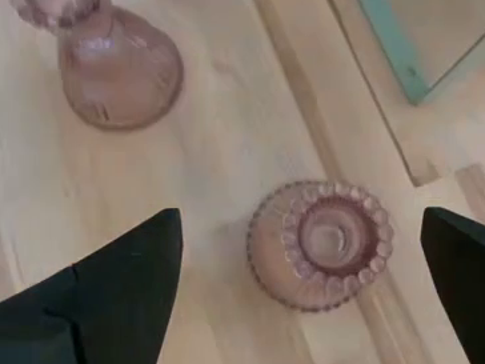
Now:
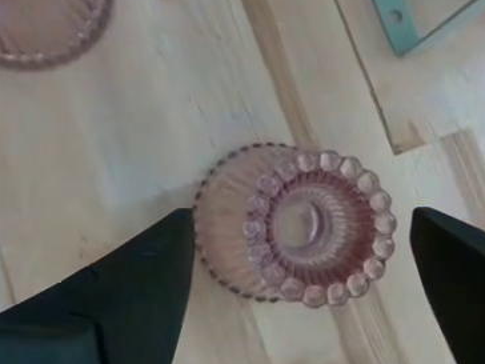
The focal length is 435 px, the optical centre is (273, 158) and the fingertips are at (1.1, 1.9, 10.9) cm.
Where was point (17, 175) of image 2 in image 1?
[114, 211]
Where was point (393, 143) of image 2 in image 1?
[413, 177]
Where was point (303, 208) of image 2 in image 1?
[330, 228]
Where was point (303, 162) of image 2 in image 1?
[322, 189]
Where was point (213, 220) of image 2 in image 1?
[263, 242]
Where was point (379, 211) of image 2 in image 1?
[380, 224]
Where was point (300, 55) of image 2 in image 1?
[330, 109]
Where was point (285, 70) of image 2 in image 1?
[319, 121]
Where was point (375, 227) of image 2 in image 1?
[378, 236]
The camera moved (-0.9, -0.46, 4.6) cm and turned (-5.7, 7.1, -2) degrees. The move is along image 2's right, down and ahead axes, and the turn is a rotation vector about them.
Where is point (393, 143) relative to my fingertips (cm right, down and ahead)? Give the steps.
In image 1: (413, 177)
Lens distortion: small
Without the rotation = (413, 177) rotated by (5.7, -7.1, 2) degrees = (356, 138)
Shift in x = 356 - 393 = -37 px
Pixels from centre = 356 - 273 = 83 px
Depth = (focal length * move right - pixels from centre * move ahead) / shift = (435 * (-0.9) - 83 * 4.6) / (-37) = (-391.5 - 381.8) / (-37) = -773.3 / (-37) = 20.9 cm
Right of the camera = (x - centre x) * depth / focal length = (393 - 273) * 20.9 / 435 = 5.8 cm
Down from the camera = (y - centre y) * depth / focal length = (143 - 158) * 20.9 / 435 = -0.7 cm
From the fingertips = (right, down, depth) - fingertips = (5.8, -0.7, 20.9) - (1.1, 1.9, 10.9) = (4.7, -2.6, 10.0) cm
Between the fingers? no
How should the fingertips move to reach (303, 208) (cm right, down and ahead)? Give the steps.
In image 1: (330, 228)
Lens distortion: small
Without the rotation = (330, 228) rotated by (5.7, -7.1, 2) degrees = (274, 185)
Shift in x = 274 - 303 = -29 px
Pixels from centre = 274 - 273 = 1 px
Depth = (focal length * move right - pixels from centre * move ahead) / shift = (435 * (-0.9) - 1 * 4.6) / (-29) = (-391.5 - 4.6) / (-29) = -396.1 / (-29) = 13.7 cm
Right of the camera = (x - centre x) * depth / focal length = (303 - 273) * 13.7 / 435 = 0.9 cm
Down from the camera = (y - centre y) * depth / focal length = (208 - 158) * 13.7 / 435 = 1.6 cm
From the fingertips = (right, down, depth) - fingertips = (0.9, 1.6, 13.7) - (1.1, 1.9, 10.9) = (-0.2, -0.3, 2.8) cm
Between the fingers? no
